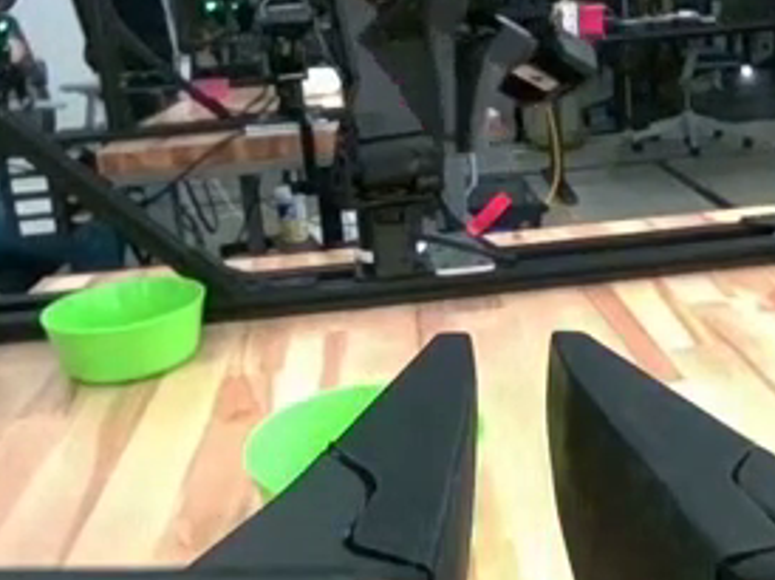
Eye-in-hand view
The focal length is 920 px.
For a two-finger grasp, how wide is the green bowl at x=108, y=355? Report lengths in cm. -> 10.3 cm
